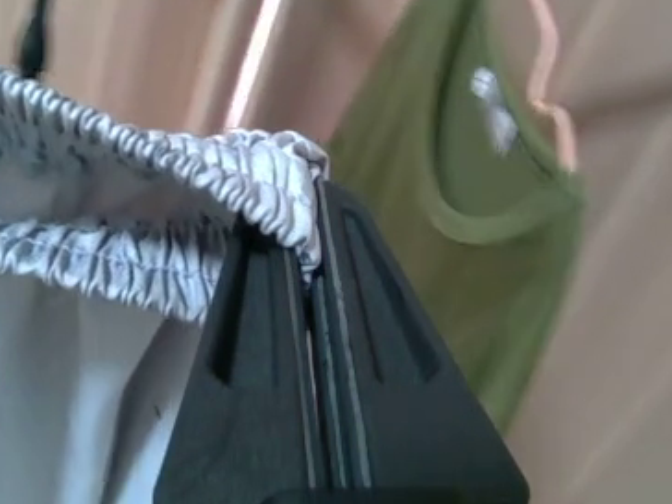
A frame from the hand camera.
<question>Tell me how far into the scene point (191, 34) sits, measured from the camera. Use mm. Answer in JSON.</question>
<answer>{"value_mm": 612}</answer>
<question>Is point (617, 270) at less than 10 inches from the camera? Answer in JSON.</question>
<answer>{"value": false}</answer>
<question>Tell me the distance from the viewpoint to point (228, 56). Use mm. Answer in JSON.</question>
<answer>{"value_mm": 636}</answer>
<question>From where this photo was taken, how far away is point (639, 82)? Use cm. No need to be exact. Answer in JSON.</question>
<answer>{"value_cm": 49}</answer>
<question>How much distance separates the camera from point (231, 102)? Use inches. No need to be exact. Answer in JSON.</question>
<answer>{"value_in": 26}</answer>
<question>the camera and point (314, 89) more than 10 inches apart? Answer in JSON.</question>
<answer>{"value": true}</answer>
